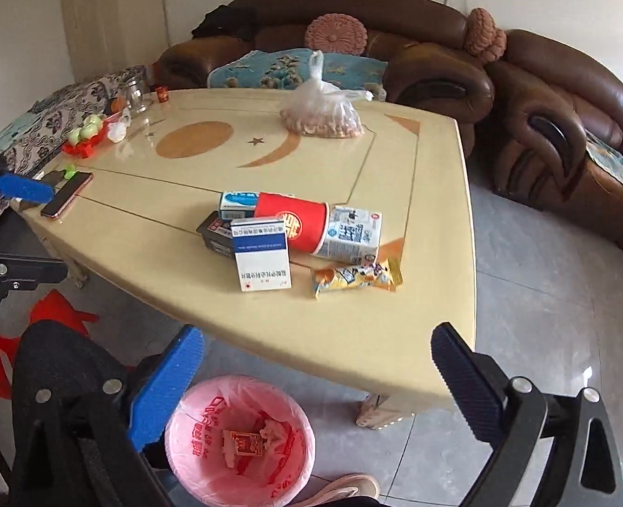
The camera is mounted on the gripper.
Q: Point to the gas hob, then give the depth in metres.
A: The camera can't see the gas hob from here.
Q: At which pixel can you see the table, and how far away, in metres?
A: <142, 248>, 0.397 metres
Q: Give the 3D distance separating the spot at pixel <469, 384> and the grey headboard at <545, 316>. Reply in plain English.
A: This image doesn't seem to have a grey headboard in it.
